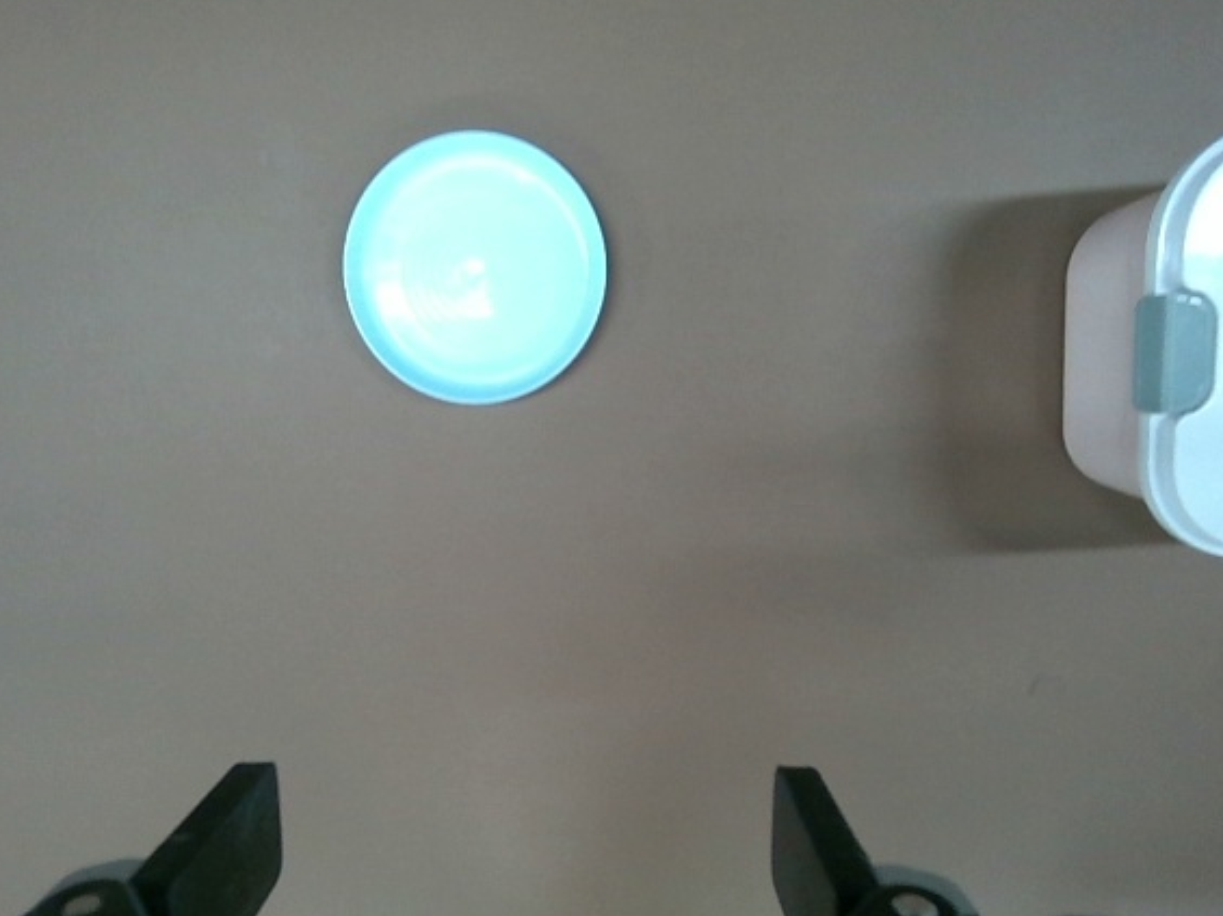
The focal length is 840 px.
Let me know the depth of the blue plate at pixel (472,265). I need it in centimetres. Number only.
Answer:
59.7
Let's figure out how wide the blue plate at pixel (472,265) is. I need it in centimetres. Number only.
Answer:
18.5
